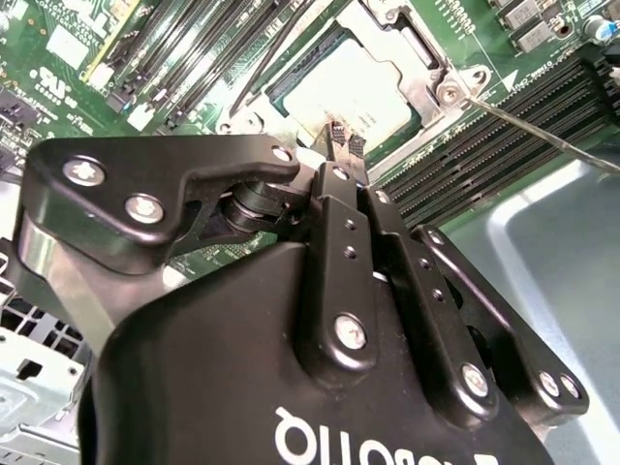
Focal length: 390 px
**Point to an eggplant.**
This photo doesn't show any eggplant.

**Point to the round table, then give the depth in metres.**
I can't see the round table here.

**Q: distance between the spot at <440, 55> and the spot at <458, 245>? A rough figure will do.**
roughly 0.09 m

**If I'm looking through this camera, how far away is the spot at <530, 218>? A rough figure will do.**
roughly 0.18 m

